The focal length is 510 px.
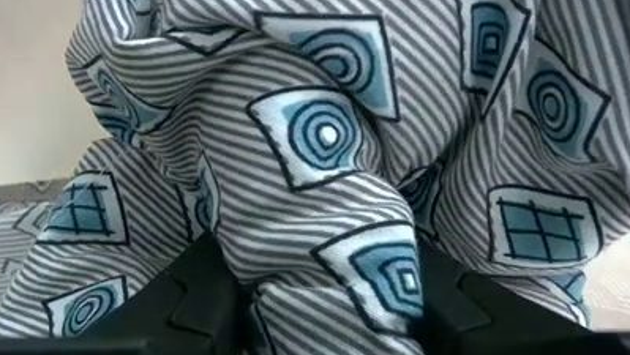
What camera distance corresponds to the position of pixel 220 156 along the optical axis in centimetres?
8.2

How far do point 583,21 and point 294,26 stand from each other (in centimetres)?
4.8

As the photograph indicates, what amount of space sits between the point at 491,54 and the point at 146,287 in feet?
0.221

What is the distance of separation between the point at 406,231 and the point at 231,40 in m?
0.041

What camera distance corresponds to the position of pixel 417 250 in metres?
0.083

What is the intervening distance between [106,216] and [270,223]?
0.041m

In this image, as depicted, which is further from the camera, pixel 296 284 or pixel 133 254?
pixel 133 254

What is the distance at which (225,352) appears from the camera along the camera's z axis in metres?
0.065

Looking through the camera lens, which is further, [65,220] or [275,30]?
[65,220]

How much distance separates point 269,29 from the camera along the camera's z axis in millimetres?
79

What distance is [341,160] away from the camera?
0.270 ft

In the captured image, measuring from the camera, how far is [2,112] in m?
0.258

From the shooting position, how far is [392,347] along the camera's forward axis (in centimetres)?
7.2

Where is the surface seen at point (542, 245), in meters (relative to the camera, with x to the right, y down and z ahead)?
(0.041, 0.012, 0.098)

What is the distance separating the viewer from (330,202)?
0.080 m

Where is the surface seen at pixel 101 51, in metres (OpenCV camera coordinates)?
(-0.038, -0.022, 0.087)

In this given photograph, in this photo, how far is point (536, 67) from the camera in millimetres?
94

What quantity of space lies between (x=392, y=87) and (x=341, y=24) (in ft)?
0.043

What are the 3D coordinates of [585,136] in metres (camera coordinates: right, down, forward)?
(0.046, -0.007, 0.093)
